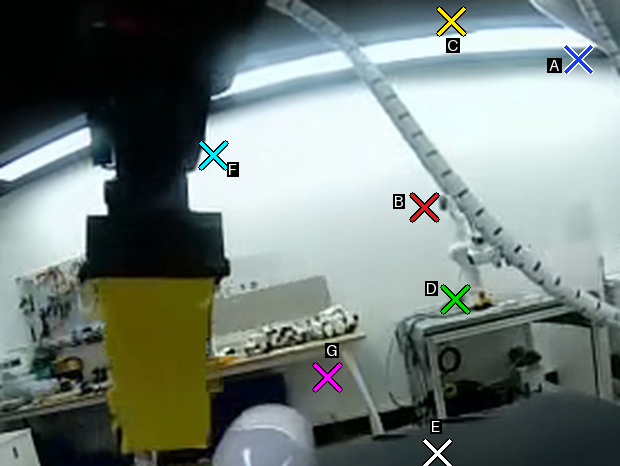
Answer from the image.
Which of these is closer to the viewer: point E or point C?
point E
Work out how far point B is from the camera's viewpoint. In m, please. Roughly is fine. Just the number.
3.1
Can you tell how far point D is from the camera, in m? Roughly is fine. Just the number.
2.9
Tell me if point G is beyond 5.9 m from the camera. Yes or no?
no
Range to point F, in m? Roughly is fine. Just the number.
3.3
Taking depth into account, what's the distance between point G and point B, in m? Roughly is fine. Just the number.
1.3
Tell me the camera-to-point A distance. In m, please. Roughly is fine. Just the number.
3.2
